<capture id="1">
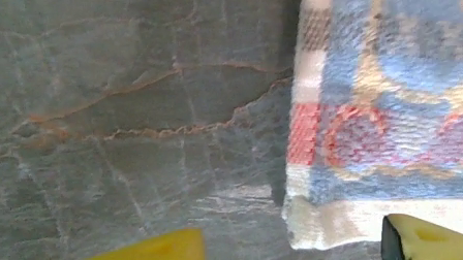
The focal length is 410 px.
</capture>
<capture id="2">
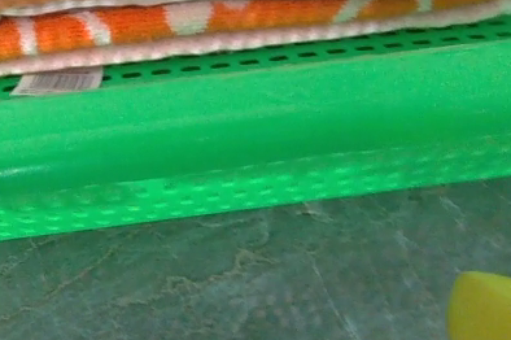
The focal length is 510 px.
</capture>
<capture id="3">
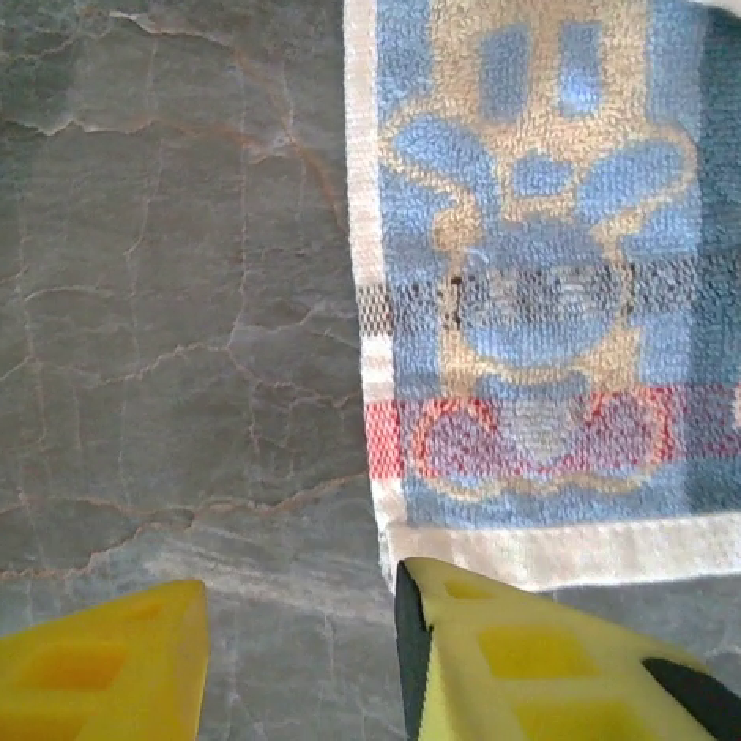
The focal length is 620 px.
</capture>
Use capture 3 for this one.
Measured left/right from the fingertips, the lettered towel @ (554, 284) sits 2 in right.
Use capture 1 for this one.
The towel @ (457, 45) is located 3 in from the end effector's fingertips.
